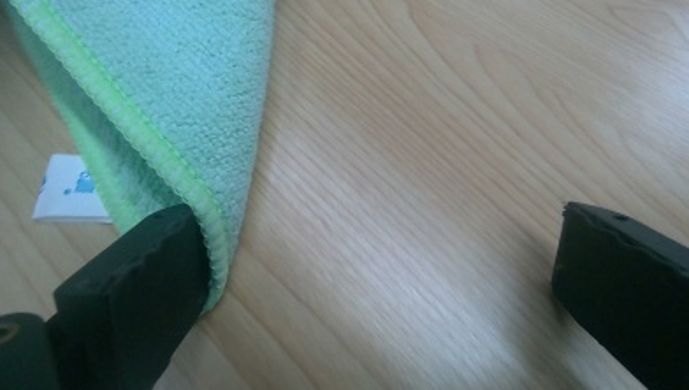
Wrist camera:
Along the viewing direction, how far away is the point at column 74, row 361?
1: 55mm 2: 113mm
1
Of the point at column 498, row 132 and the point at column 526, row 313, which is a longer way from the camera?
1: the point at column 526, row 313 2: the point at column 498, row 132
2
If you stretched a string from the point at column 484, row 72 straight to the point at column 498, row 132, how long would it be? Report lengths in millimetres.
24mm
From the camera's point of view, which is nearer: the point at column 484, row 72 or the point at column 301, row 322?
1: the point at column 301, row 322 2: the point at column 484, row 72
1
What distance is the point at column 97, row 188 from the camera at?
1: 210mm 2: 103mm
2
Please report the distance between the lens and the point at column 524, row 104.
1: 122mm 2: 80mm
1
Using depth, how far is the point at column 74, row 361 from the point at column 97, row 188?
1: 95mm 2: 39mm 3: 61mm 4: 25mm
3
